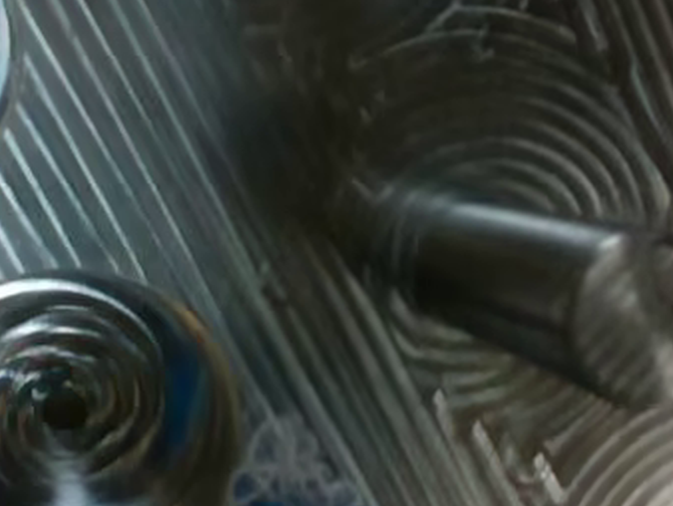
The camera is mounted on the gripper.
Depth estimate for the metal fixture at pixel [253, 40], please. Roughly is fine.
14 cm
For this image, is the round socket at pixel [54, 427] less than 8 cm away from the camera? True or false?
false
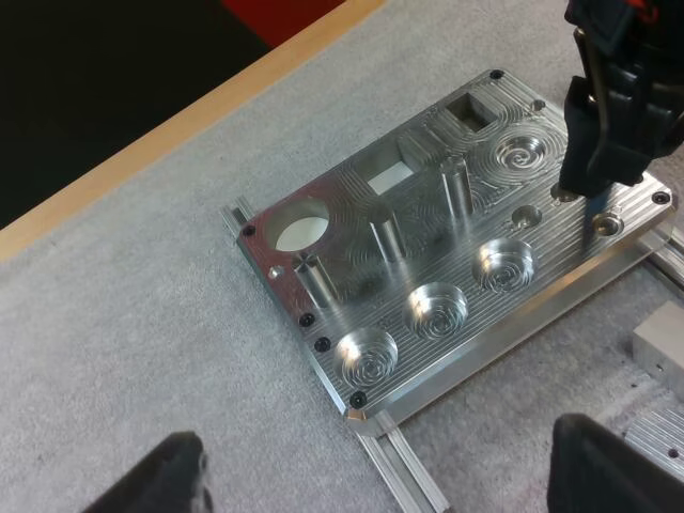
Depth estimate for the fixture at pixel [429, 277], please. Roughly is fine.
41 cm
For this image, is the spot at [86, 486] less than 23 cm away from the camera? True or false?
false
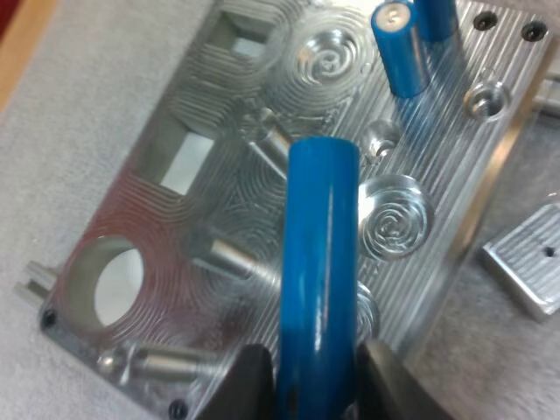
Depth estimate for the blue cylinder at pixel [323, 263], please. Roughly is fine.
10 cm
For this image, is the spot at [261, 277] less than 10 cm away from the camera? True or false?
false
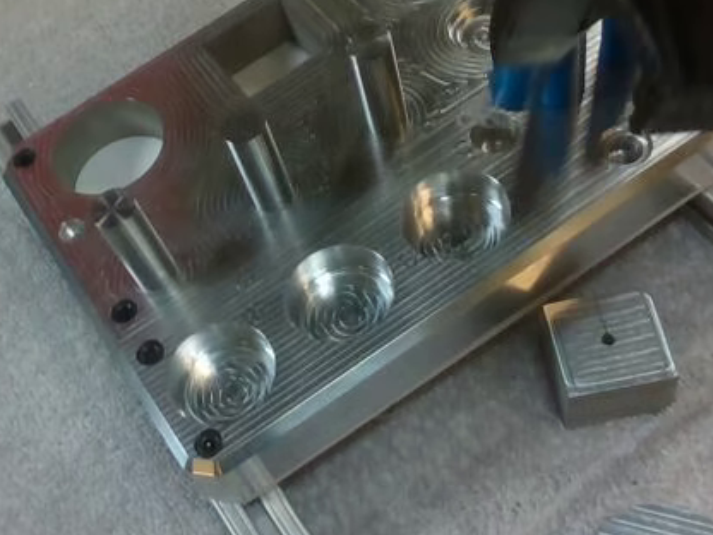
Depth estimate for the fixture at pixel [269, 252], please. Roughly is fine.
40 cm
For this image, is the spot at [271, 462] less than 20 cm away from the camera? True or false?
false
